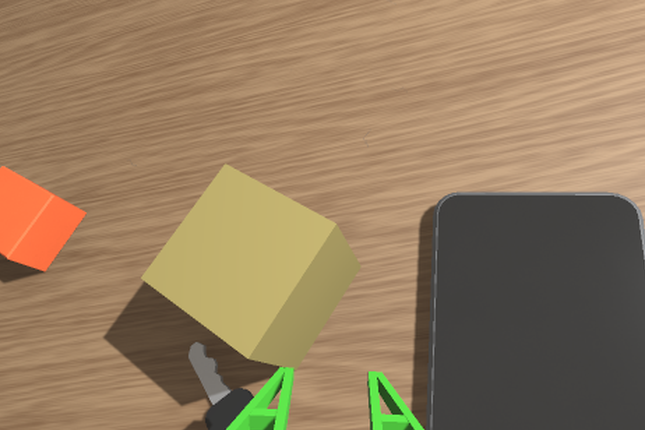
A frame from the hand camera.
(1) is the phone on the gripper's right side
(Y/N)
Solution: Y
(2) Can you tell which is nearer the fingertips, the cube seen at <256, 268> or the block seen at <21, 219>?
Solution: the cube
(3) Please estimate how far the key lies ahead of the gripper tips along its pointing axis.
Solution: 3.9 centimeters
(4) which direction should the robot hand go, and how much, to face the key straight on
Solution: 4.5 centimeters left, 4.2 centimeters down
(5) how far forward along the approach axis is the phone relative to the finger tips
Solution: 3.0 centimeters
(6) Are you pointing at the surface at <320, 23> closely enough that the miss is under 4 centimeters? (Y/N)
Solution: N
